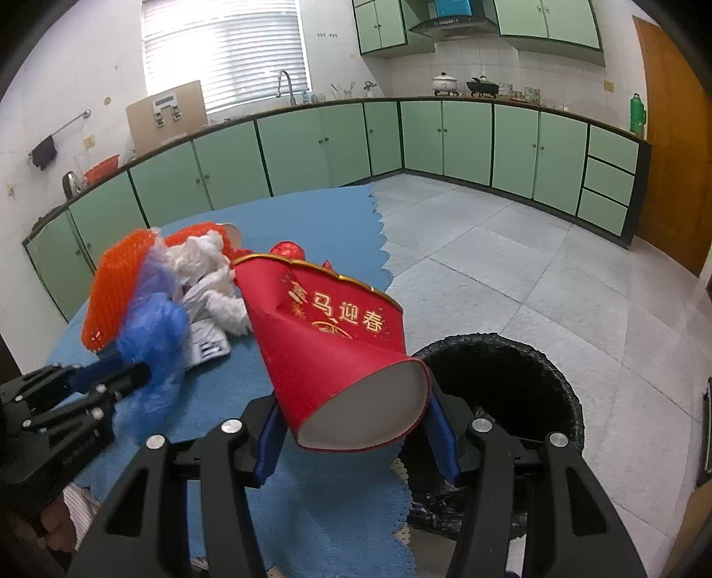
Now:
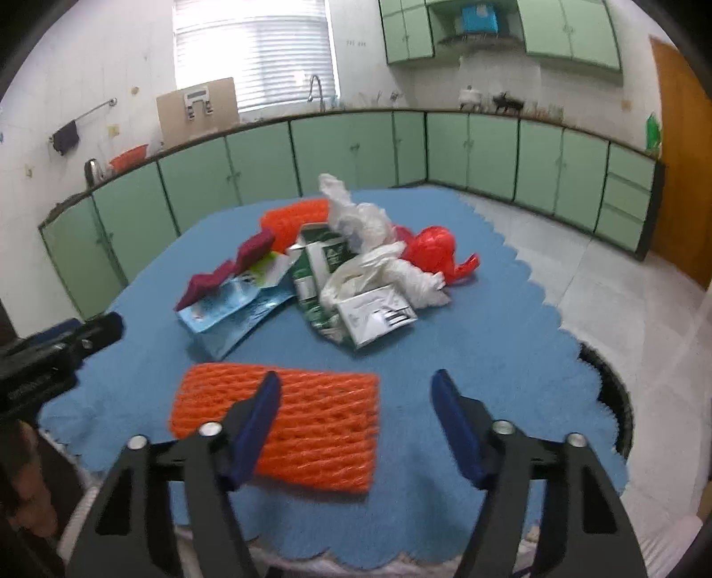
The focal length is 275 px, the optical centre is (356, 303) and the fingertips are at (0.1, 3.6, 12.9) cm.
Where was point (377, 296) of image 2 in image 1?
[199, 327]
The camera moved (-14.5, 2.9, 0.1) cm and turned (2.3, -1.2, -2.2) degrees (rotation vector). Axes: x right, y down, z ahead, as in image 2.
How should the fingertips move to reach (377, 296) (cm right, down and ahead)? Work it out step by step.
Same point in image 1: (199, 327)
Lens distortion: too large to triangulate
Depth by eye: about 20.4 cm
Right of the camera = (x - centre x) * depth / focal length = (377 - 356) * 20.4 / 275 = 1.6 cm
Down from the camera = (y - centre y) * depth / focal length = (296 - 303) * 20.4 / 275 = -0.5 cm
From the fingertips = (right, down, depth) - fingertips = (1.6, -0.5, 20.4) - (0.1, 3.6, 12.9) = (1.5, -4.1, 7.5) cm
Between the fingers? no
